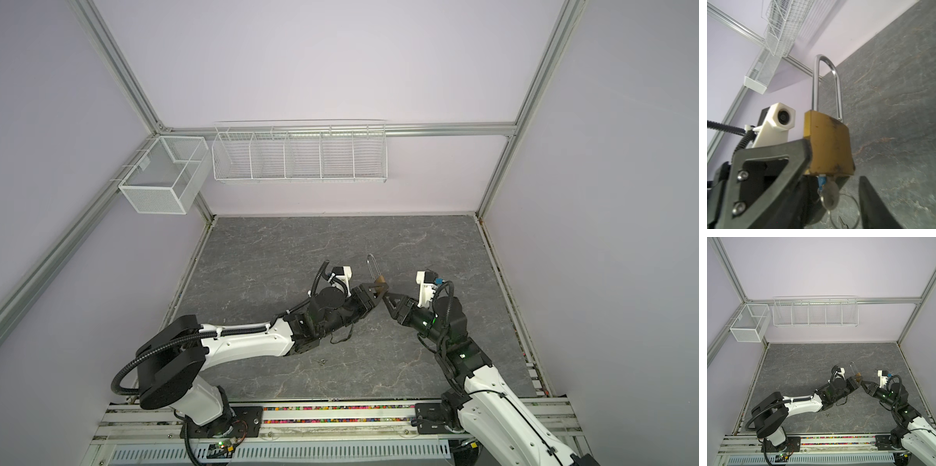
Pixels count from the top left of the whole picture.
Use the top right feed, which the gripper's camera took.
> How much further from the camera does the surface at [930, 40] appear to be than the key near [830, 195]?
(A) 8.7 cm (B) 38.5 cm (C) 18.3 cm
C
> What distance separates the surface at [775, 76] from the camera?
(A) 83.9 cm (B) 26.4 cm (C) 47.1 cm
A
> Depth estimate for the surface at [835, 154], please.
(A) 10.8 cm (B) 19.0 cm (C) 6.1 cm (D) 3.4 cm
A
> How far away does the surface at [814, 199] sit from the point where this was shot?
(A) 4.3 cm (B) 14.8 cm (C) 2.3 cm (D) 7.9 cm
B
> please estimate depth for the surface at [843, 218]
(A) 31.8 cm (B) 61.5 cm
A
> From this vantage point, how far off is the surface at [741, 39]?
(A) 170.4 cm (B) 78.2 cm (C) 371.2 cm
B
